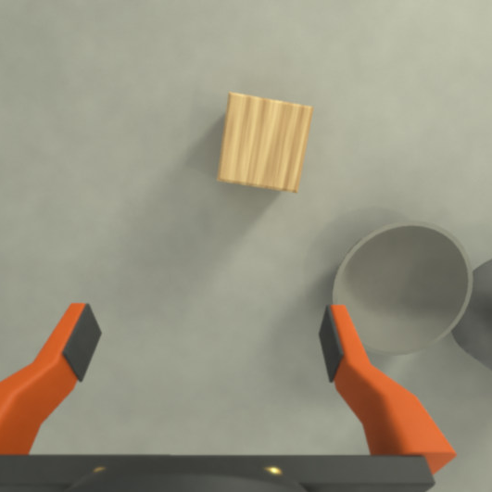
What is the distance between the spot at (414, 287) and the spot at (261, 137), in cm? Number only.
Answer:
15.4
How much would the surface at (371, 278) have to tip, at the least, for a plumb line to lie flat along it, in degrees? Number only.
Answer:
90
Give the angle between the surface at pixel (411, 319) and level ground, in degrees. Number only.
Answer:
50
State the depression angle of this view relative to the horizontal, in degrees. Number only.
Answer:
77
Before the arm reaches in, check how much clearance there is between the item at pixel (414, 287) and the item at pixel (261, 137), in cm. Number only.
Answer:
5.0
